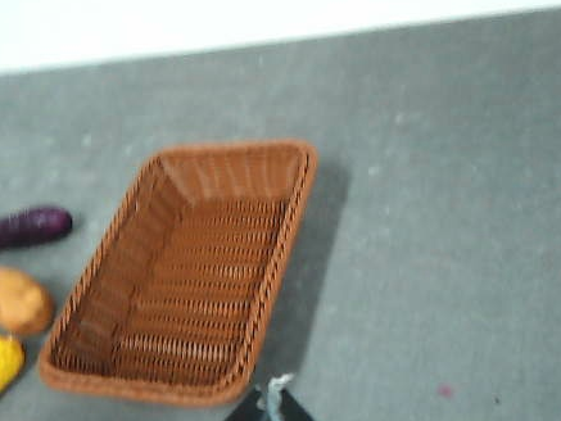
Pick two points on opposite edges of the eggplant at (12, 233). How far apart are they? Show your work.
Actual span ≈ 3.4 cm
Opposite edges: (8, 216), (16, 246)
Span in the image = √((16 − 8)² + (246 − 216)²) = 31 px
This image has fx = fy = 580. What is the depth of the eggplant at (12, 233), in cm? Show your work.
Distance = focal length × actual span ÷ span in the image = 580 × 3.4 ÷ 31 = 63.6 cm
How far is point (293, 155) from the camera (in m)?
0.56
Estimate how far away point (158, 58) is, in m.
0.86
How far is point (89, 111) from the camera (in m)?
0.82
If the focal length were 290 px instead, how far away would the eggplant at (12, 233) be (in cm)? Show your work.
Distance = focal length × actual span ÷ span in the image = 290 × 3.4 ÷ 31 = 31.8 cm
